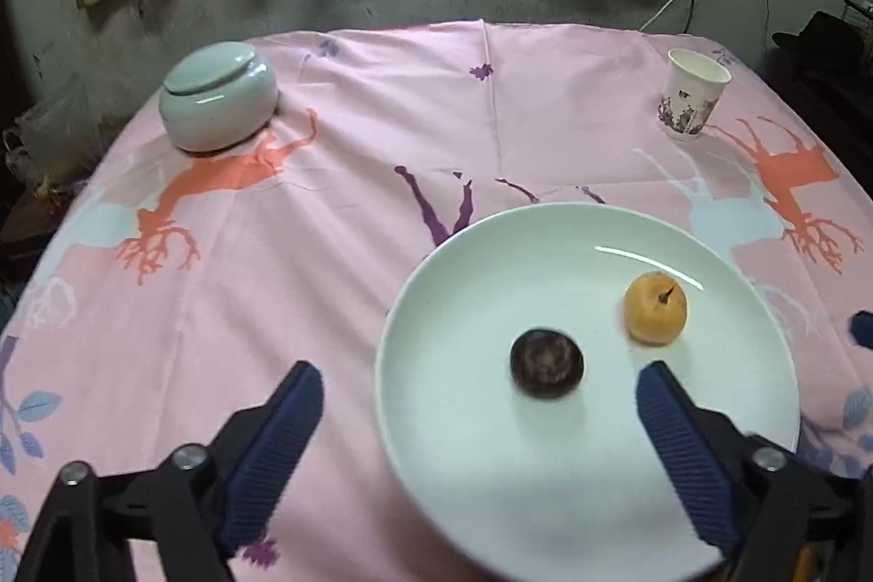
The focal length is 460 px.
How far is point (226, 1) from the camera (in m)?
0.893
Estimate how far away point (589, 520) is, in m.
0.202
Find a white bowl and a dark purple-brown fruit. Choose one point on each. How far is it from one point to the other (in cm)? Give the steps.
White bowl: pixel (217, 98), depth ≈ 38.2 cm
Dark purple-brown fruit: pixel (545, 358), depth ≈ 24.5 cm
Offset in the image plane ≈ 36.2 cm
Depth offset = 38.2 - 24.5 = 13.7 cm
Distance = √(offset in the image plane² + depth offset²) = √(36.2² + 13.7²) = 38.7 cm
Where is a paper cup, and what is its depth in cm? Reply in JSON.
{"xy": [697, 81], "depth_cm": 39.2}
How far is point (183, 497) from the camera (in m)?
0.057
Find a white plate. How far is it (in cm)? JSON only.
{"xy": [557, 495], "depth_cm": 21.3}
